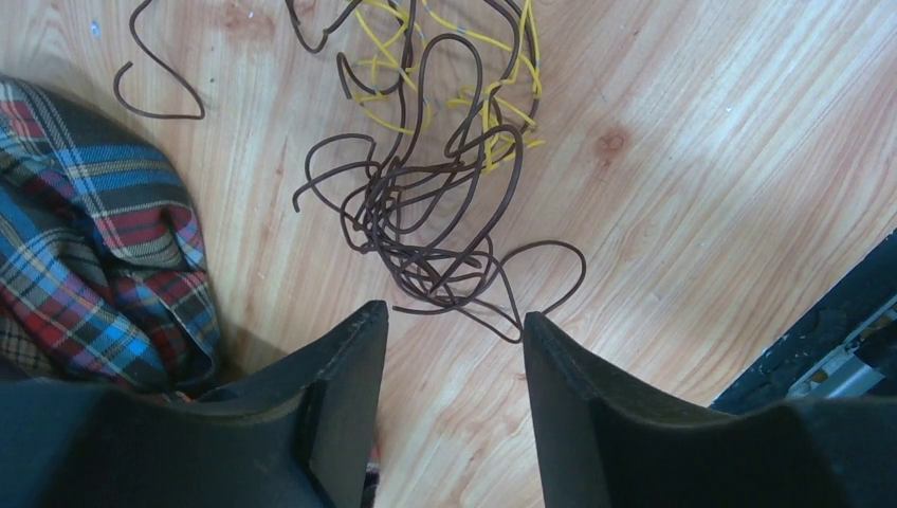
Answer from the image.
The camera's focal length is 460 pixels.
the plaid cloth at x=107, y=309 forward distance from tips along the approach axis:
3.9 centimetres.
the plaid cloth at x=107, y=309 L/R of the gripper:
Left.
